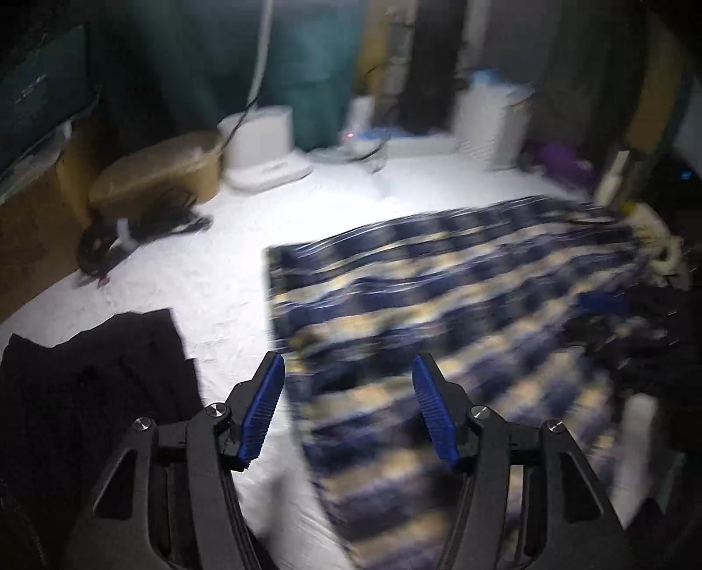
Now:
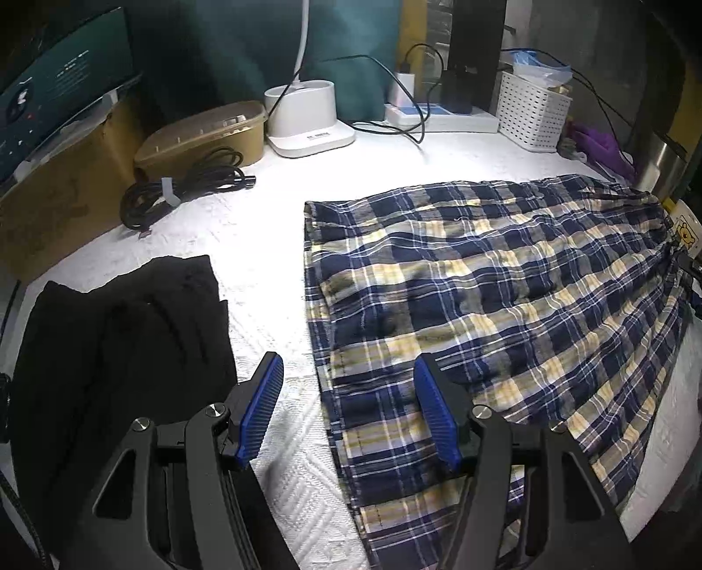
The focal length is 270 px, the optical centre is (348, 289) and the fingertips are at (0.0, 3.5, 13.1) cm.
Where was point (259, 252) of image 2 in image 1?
[222, 303]
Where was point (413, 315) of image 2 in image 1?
[383, 366]
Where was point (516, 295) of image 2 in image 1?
[485, 330]
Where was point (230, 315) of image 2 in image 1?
[200, 374]
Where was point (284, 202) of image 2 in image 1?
[244, 244]
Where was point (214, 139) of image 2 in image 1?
[169, 176]
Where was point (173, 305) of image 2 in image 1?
[141, 368]
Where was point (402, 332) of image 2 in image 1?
[373, 382]
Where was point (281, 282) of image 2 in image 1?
[247, 334]
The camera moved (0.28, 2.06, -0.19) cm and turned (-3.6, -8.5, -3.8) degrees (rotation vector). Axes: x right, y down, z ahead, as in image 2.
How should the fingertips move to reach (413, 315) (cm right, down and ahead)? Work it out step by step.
In image 1: (383, 366)
Lens distortion: too large to triangulate
Depth ≈ 14.2 cm
Right of the camera = (x − centre x) × depth / focal length = (413 − 348) × 14.2 / 270 = 3.4 cm
Down from the camera = (y − centre y) × depth / focal length = (315 − 289) × 14.2 / 270 = 1.4 cm
From the fingertips = (right, down, depth) − fingertips = (3.4, 1.4, 14.2) − (0.0, 3.5, 13.1) = (3.4, -2.1, 1.1) cm
Between the fingers? no
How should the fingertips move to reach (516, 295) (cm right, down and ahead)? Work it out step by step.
In image 1: (485, 330)
Lens distortion: too large to triangulate
Depth ≈ 15.3 cm
Right of the camera ≈ 11.0 cm
Down from the camera ≈ 0.4 cm
From the fingertips = (right, down, depth) − fingertips = (11.0, 0.4, 15.3) − (0.0, 3.5, 13.1) = (11.0, -3.1, 2.2) cm
Between the fingers? no
